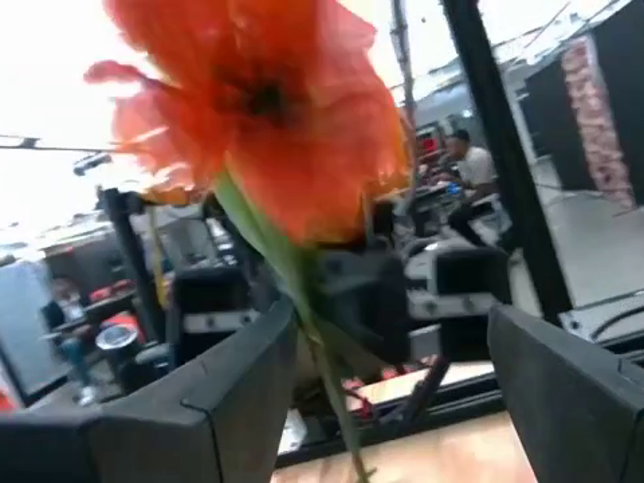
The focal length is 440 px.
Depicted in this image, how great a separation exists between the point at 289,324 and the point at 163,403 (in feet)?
0.119

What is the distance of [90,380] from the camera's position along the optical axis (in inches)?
163.25

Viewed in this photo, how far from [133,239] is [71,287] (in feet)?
11.820

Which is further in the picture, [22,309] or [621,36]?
[22,309]

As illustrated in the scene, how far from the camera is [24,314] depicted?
15.581ft

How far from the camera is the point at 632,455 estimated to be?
5.5cm

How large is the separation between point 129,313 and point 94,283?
0.393m

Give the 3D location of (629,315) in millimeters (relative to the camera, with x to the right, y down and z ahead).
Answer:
(455, 110, 603)

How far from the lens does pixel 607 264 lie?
296.6 cm

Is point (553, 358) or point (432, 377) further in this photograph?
point (432, 377)

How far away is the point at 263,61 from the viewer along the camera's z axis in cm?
11.0

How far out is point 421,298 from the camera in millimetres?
225

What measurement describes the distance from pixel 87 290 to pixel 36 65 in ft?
6.047

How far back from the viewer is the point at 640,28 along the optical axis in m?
3.075

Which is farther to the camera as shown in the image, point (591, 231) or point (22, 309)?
point (22, 309)

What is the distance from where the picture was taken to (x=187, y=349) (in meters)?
0.243

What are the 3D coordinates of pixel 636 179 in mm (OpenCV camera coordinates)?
(2797, -557, 3634)

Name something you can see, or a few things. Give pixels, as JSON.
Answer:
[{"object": "bloom", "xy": [258, 109]}]
